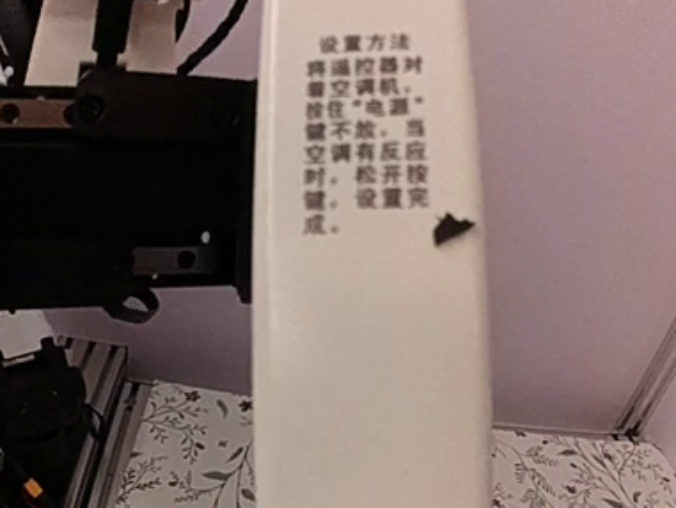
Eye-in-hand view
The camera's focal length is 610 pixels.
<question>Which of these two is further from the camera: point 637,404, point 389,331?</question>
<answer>Point 637,404, I'd say.</answer>
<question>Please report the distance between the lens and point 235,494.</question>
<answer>Its depth is about 55.5 cm.</answer>
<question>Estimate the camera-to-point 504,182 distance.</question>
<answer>About 65.3 cm.</answer>
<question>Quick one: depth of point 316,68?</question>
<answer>Roughly 7.2 cm from the viewpoint.</answer>
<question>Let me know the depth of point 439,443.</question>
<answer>Depth: 6.5 cm.</answer>
